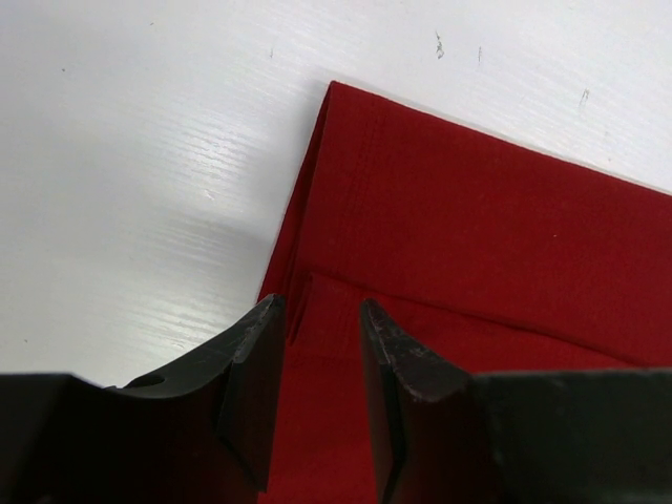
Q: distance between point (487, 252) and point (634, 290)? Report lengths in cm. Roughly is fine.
9 cm
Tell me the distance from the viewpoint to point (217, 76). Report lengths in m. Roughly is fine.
0.17 m
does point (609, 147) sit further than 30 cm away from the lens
nope
